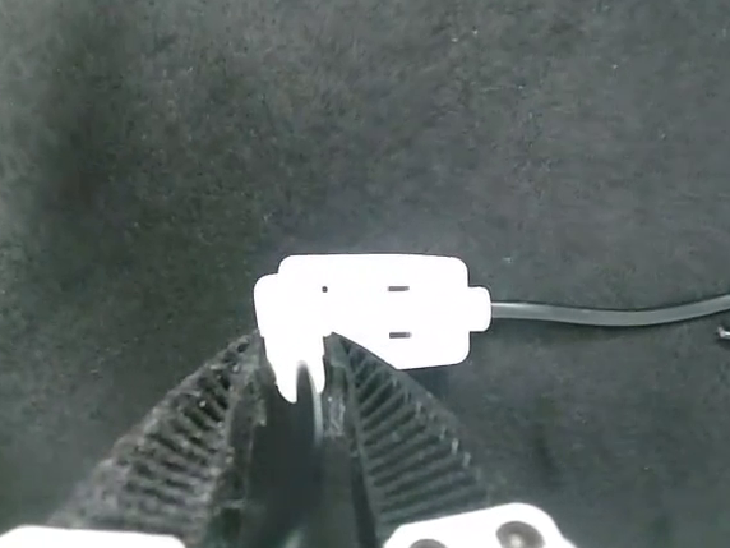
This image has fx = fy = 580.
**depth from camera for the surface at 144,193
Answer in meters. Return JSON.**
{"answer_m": 0.163}

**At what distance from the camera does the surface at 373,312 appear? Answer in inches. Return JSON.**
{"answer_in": 5.6}

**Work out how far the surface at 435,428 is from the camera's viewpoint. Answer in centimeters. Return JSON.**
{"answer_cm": 10.0}

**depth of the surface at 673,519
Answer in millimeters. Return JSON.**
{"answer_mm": 173}

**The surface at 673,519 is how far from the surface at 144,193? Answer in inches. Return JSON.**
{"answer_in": 7.1}

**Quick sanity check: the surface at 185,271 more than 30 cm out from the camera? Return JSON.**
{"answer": false}

